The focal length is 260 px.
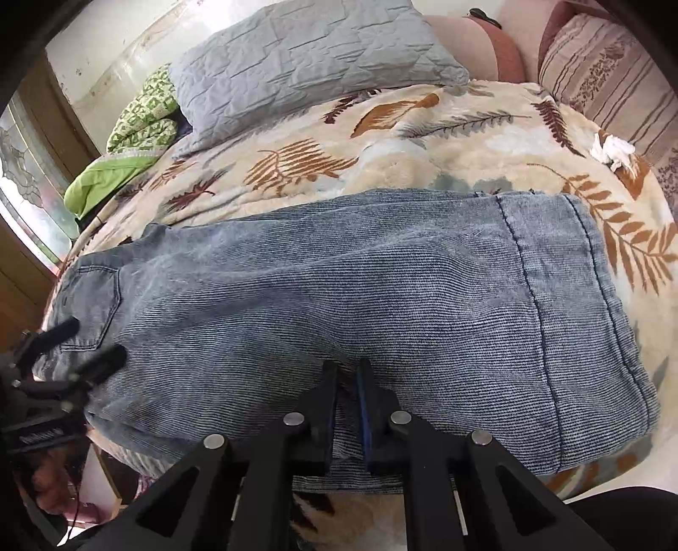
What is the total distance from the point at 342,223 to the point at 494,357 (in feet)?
0.37

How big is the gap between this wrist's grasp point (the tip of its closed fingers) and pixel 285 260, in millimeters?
71

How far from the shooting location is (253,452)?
6.2cm

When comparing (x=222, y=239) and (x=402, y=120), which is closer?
(x=222, y=239)

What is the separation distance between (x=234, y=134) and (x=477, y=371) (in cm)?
56.3

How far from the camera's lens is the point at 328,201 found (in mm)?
170

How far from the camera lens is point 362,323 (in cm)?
12.2

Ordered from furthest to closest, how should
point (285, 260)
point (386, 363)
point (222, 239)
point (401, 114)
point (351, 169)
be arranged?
point (401, 114) → point (351, 169) → point (222, 239) → point (285, 260) → point (386, 363)

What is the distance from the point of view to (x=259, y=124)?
0.41m

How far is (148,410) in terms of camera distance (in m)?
0.13

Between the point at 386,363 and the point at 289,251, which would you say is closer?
the point at 386,363

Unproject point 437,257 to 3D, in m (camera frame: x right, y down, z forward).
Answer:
(0.047, -0.021, 0.125)

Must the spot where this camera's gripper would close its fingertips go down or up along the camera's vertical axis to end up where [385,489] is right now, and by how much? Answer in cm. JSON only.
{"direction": "down", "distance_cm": 4.3}

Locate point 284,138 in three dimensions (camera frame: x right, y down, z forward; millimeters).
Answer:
(-89, -242, 333)

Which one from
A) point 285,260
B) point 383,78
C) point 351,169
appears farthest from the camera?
point 383,78

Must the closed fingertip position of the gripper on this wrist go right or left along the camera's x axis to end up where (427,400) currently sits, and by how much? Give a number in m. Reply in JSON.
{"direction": "right", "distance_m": 0.034}

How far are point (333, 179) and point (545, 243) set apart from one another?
183 mm

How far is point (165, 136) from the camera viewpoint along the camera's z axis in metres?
0.49

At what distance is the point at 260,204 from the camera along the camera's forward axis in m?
0.23

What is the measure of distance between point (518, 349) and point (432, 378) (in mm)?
44

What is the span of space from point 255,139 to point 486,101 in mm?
402

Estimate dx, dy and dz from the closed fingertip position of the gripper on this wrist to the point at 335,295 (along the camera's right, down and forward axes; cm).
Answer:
(-0.5, -3.8, 0.1)

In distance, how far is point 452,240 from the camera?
0.13 meters

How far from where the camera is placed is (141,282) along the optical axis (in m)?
0.18

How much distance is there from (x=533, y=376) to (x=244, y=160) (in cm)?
40.4

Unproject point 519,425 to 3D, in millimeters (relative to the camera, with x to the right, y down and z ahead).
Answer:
(73, 53, 80)

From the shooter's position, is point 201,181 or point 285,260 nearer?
point 285,260
